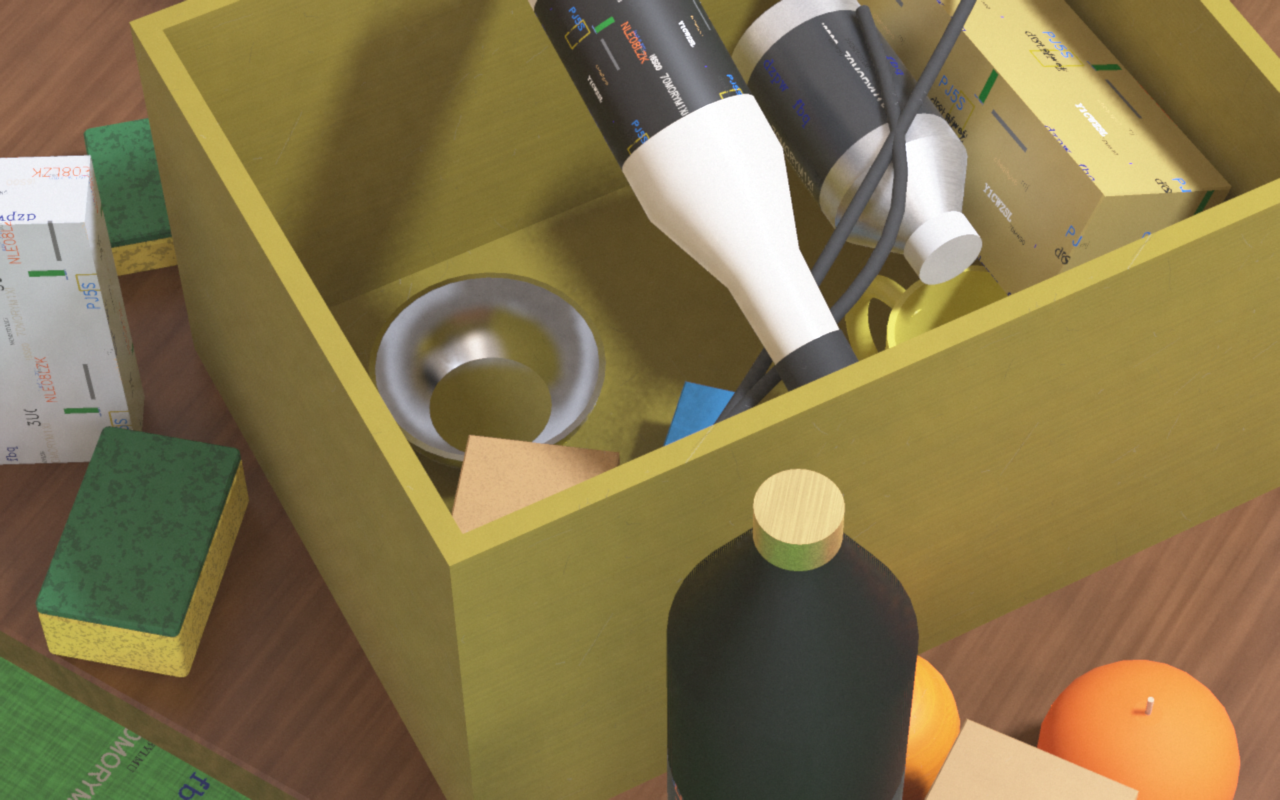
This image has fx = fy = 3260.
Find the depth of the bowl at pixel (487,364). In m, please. About 1.49 meters.
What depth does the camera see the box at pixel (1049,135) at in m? About 1.34 meters from the camera.
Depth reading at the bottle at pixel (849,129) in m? Roughly 1.35 meters.
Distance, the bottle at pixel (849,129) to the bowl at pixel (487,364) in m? I'd say 0.23 meters.
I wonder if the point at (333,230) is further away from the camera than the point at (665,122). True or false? true
